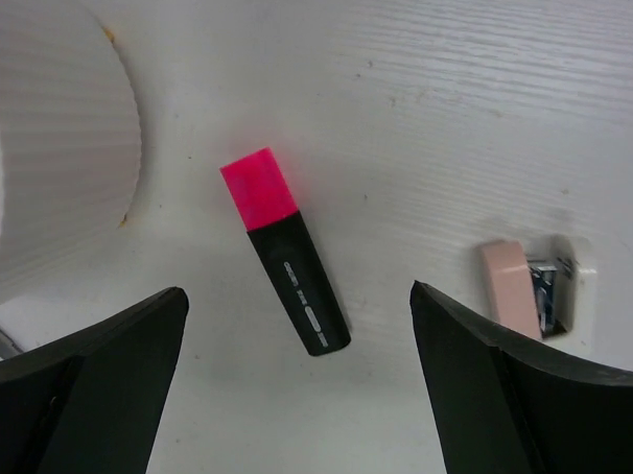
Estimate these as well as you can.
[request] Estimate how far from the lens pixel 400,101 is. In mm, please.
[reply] About 181 millimetres from the camera.
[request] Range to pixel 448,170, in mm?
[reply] It's 186 millimetres away.
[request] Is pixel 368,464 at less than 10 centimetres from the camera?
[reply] No.
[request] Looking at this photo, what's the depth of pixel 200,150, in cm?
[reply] The depth is 20.1 centimetres.
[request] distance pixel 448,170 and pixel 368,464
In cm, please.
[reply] Best guess: 16.9 centimetres.
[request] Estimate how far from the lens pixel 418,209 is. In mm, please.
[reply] Maybe 192 millimetres.
